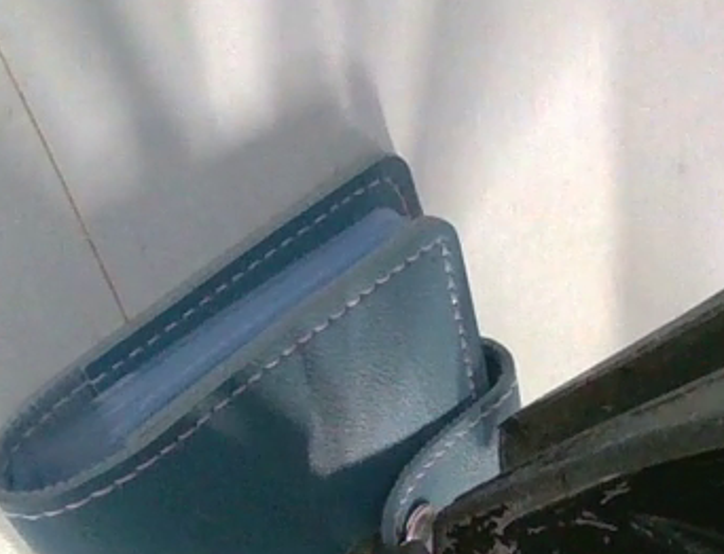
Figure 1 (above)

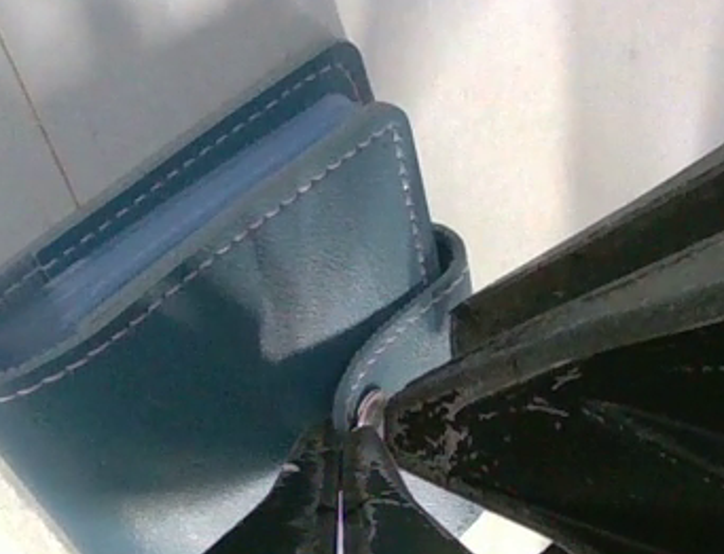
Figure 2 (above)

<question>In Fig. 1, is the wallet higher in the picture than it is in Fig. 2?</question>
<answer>No.</answer>
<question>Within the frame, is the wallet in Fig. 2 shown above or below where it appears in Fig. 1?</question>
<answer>Above.</answer>
